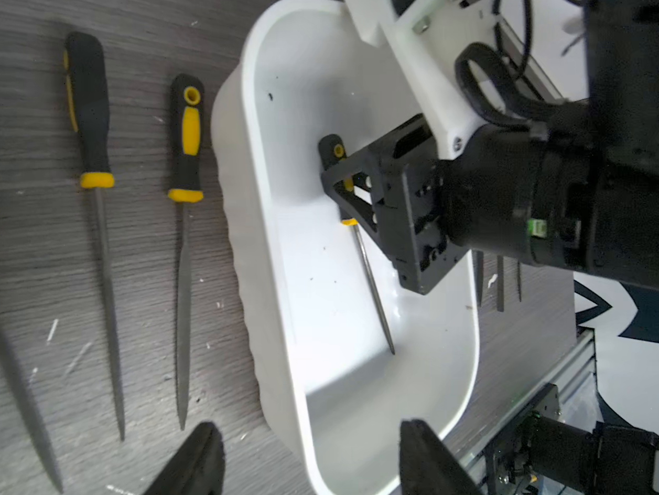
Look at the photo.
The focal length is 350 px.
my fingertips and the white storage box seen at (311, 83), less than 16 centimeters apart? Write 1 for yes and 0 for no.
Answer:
0
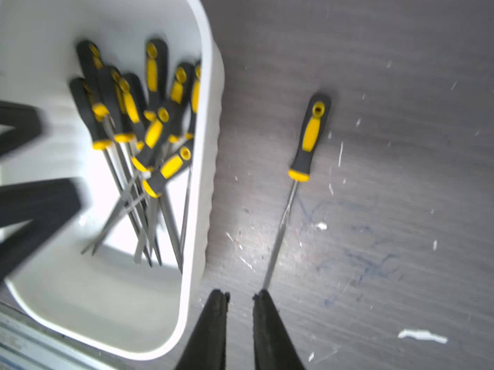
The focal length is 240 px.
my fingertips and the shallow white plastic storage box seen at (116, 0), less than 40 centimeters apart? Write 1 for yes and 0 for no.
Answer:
1
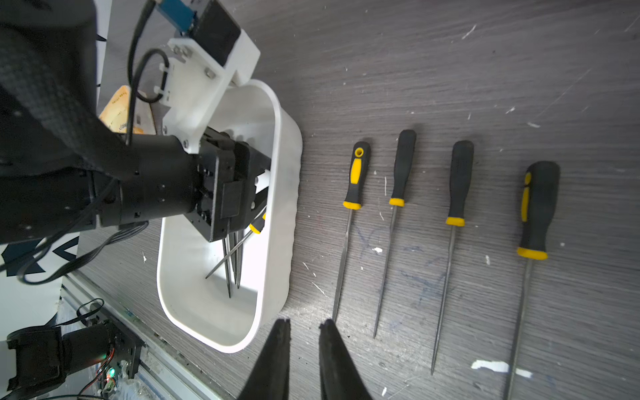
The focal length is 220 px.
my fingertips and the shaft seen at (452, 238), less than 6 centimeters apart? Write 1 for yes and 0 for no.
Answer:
0
